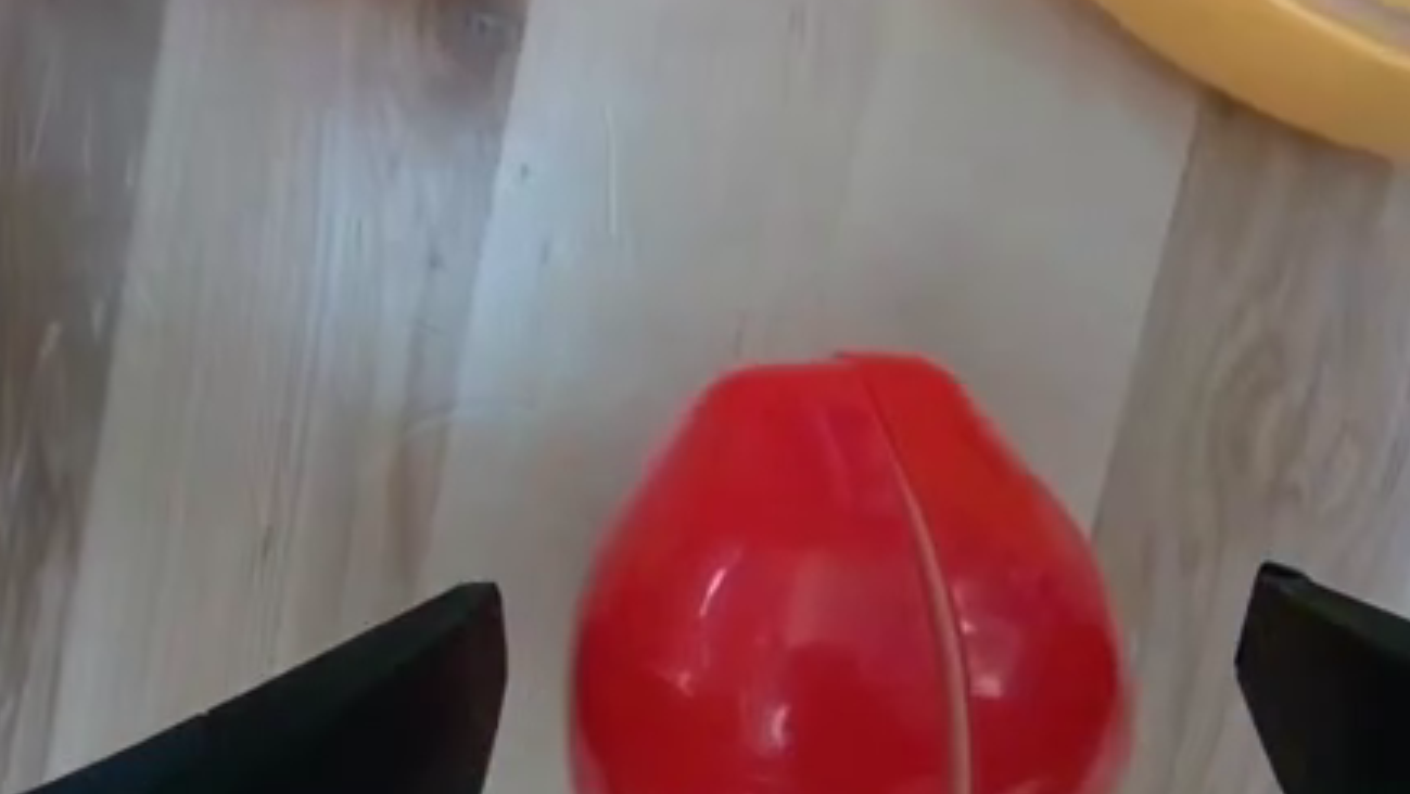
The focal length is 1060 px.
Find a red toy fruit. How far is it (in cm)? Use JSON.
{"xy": [848, 691], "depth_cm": 9.2}
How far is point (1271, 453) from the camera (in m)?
0.144
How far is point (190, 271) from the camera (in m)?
0.133
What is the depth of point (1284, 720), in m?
0.098
